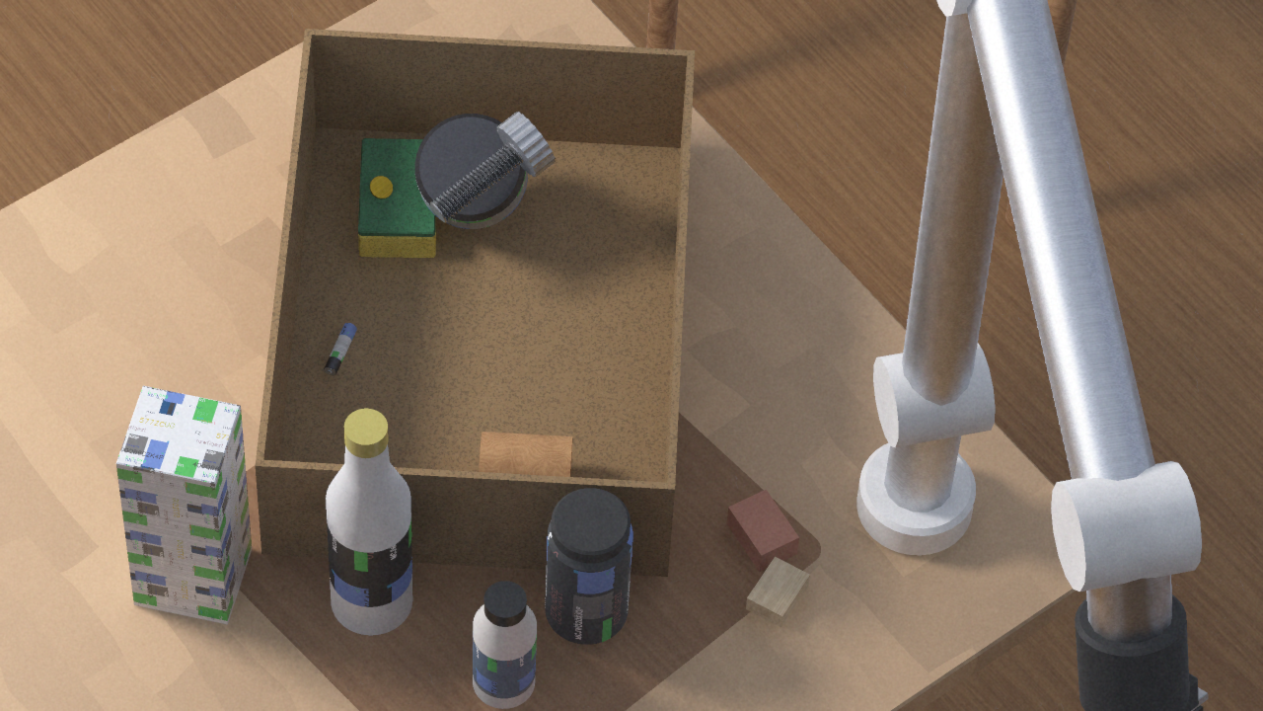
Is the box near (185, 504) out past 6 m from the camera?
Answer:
No.
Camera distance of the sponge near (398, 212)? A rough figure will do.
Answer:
Roughly 3.2 m.
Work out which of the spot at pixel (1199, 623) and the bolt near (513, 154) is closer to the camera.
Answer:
The bolt near (513, 154) sits closer.
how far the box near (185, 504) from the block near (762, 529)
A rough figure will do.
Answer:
Looks like 0.4 m.
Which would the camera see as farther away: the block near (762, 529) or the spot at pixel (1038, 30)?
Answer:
The block near (762, 529) is the farther one.
